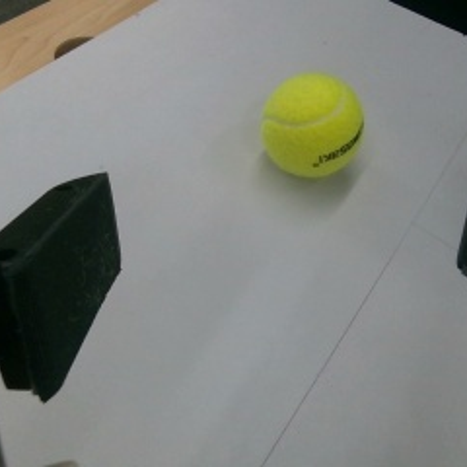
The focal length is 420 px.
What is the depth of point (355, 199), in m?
0.291
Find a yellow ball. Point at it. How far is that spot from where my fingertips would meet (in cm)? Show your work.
Where the fingertips would meet: pixel (280, 215), depth ≈ 10.8 cm
Yellow ball: pixel (312, 111), depth ≈ 24.7 cm
Forward = object depth − fingertip depth = 24.7 − 10.8 = 13.9 cm
Right of the fingertips ≈ 2.4 cm
Down from the fingertips ≈ -6.6 cm
Straight-line distance = √(forward² + right² + down²) = √(13.9² + 2.4² + (-6.6)²) = 15.6 cm
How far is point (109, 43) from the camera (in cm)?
35.2
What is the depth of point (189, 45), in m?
0.362
